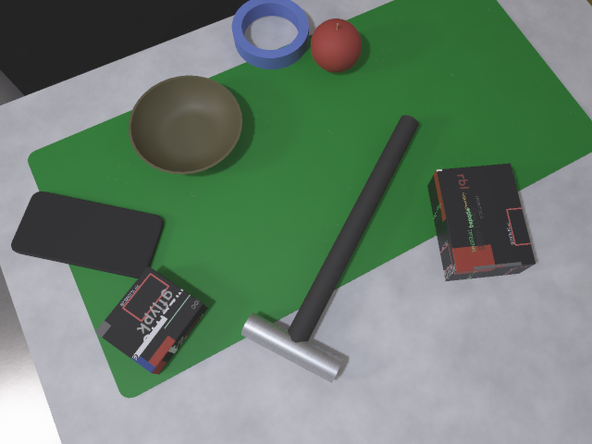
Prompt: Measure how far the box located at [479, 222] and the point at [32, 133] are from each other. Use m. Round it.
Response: It's about 0.55 metres.

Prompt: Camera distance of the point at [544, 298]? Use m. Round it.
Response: 0.57 metres, roughly.

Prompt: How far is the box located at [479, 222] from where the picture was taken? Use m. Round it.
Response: The box located at [479, 222] sits about 0.55 metres away.

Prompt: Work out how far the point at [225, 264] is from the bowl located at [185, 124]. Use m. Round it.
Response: They're about 0.19 metres apart.

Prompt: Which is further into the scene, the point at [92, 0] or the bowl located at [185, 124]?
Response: The point at [92, 0], by depth.

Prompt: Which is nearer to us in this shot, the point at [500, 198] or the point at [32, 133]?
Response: The point at [500, 198] is in front.

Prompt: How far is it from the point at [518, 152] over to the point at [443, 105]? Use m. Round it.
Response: Somewhere around 0.11 metres.

